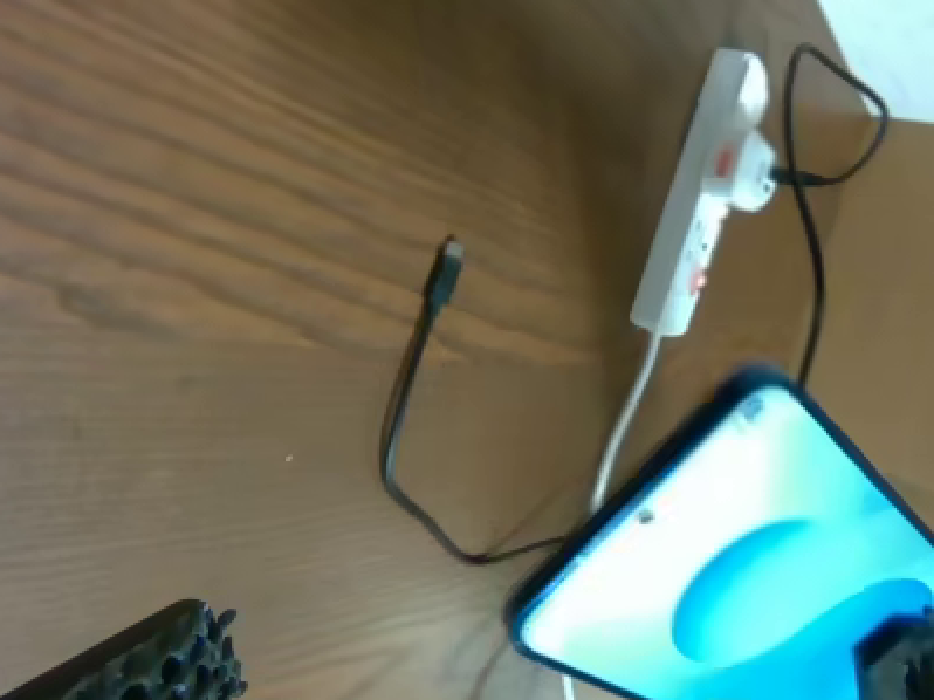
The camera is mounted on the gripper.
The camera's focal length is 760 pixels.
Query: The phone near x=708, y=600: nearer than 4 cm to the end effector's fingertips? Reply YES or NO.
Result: NO
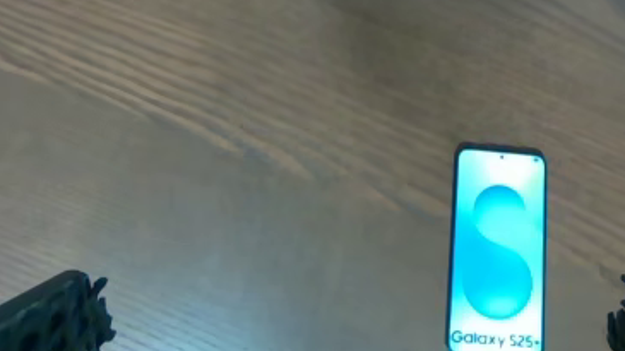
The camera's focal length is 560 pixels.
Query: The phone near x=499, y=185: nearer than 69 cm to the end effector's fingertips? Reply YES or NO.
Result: YES
